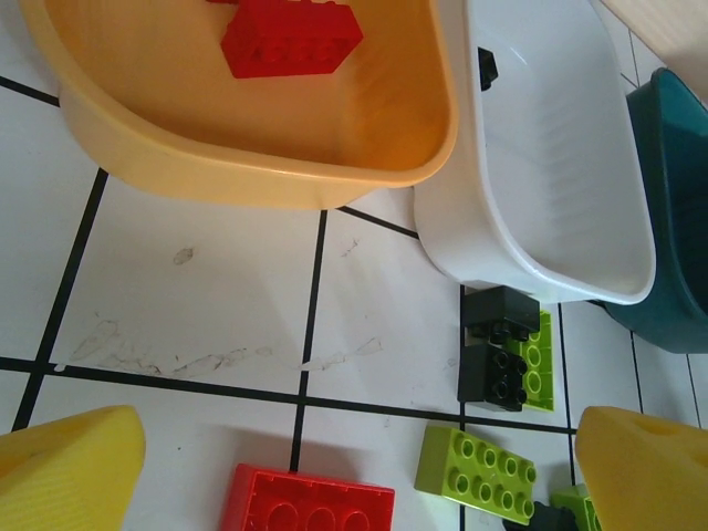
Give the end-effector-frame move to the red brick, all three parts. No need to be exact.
Left: 0.02 m, down: 0.08 m and forward: 0.04 m.
